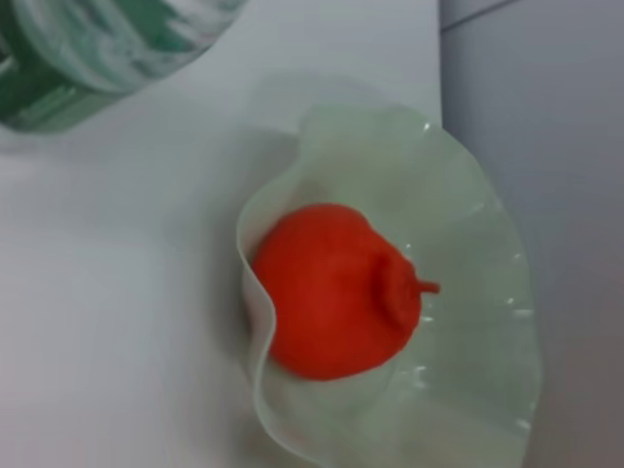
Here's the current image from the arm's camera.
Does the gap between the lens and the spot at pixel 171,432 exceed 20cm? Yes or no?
Yes
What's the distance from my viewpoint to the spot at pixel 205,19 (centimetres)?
22cm
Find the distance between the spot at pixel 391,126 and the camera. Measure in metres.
0.39m
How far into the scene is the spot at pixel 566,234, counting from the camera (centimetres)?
47cm
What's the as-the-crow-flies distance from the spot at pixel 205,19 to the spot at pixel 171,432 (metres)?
0.19m
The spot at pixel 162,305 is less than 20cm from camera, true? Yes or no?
No
